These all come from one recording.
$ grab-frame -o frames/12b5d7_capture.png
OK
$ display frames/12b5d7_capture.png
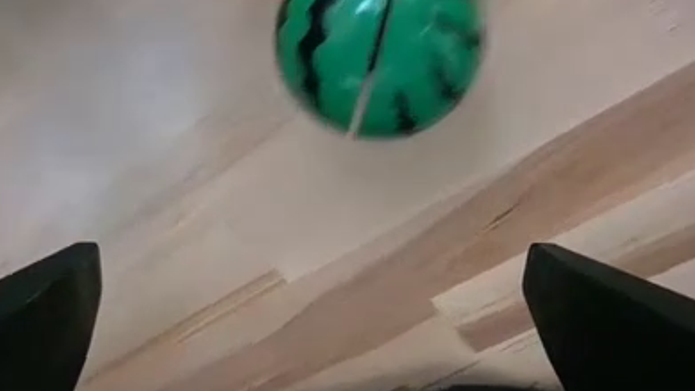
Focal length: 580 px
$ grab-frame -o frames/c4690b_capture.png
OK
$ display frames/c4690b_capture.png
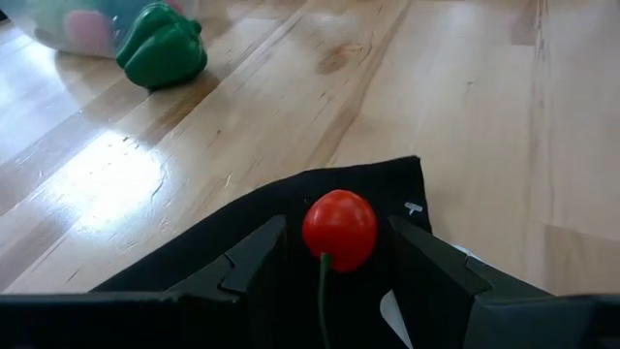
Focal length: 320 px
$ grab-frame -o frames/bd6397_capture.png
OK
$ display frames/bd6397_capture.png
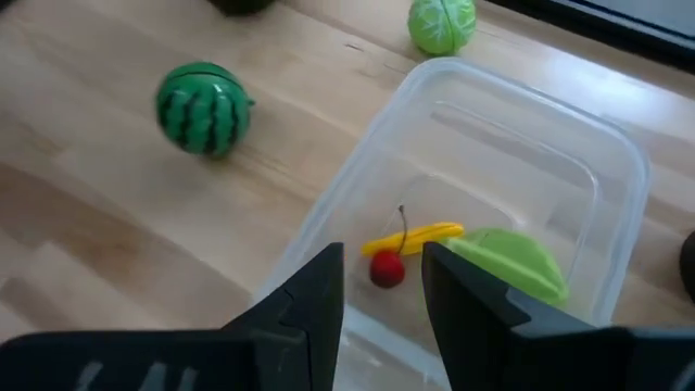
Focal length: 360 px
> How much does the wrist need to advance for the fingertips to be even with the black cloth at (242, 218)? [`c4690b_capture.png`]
0.4 in
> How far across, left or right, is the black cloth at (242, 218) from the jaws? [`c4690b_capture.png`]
1.4 in left
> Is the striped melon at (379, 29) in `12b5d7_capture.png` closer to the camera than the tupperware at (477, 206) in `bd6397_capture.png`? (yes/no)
yes
